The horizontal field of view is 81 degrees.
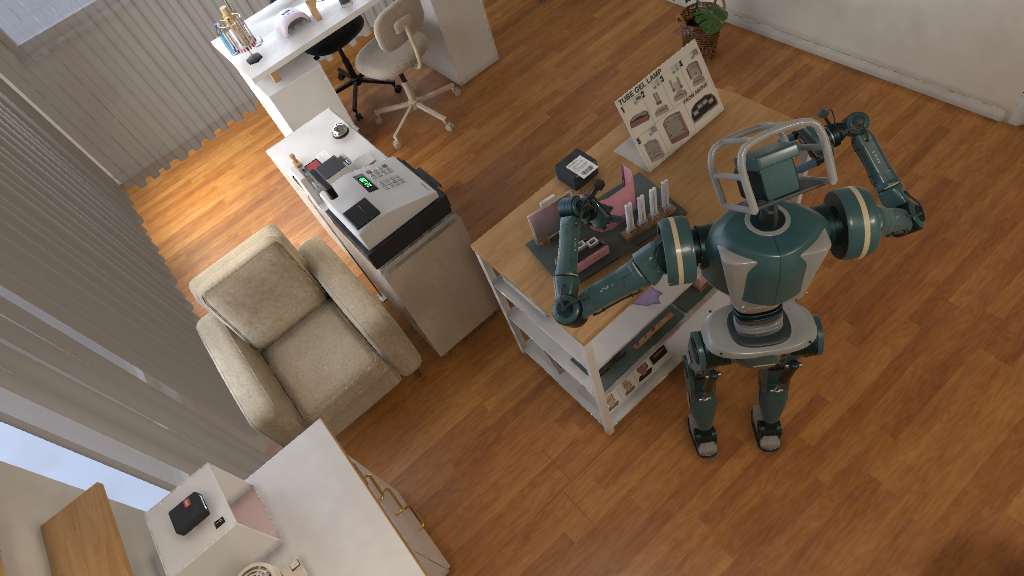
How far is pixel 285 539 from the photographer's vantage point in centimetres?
185.3

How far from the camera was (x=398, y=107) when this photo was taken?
413.2 cm

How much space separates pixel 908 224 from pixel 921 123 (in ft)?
6.62

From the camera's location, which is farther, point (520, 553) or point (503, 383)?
point (503, 383)

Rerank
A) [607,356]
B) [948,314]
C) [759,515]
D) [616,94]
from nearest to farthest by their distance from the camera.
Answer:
[607,356]
[759,515]
[948,314]
[616,94]

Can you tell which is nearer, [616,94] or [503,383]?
[503,383]

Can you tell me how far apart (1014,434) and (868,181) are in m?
1.34

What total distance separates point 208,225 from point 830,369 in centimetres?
382.4

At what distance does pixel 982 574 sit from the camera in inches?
80.60

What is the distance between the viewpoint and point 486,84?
13.863 feet

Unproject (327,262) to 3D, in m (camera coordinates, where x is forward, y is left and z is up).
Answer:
(2.763, 0.851, 0.118)

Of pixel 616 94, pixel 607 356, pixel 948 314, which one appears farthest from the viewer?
pixel 616 94

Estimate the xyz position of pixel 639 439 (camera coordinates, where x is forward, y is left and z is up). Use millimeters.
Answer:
(2578, -549, -652)

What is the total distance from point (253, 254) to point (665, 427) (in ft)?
6.27

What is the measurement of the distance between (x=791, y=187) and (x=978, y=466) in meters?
1.70

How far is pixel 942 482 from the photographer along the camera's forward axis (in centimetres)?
222.6

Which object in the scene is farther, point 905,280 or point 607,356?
point 905,280

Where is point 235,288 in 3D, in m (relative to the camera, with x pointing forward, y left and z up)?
(2.529, 1.168, -0.002)

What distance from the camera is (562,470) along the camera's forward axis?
2.58m

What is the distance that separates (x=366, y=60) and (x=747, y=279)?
3049mm

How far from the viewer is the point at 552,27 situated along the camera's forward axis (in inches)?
174.15

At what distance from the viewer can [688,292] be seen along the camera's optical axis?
2496 millimetres

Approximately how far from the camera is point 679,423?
2576 mm
